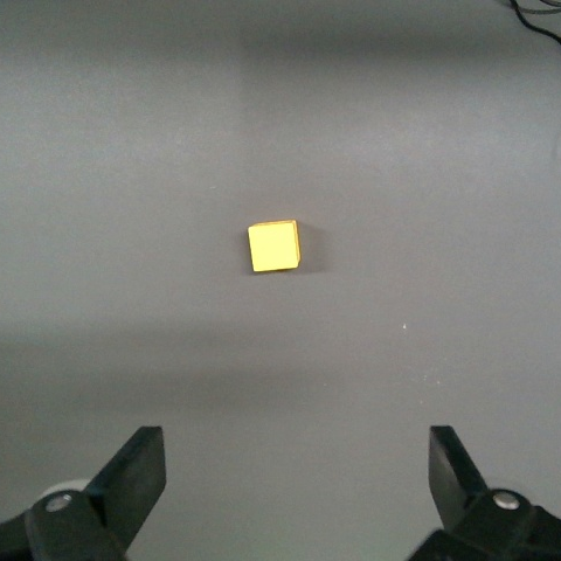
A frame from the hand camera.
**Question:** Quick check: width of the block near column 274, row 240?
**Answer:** 5.4 centimeters.

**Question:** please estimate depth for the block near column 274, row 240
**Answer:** 49.6 centimeters.

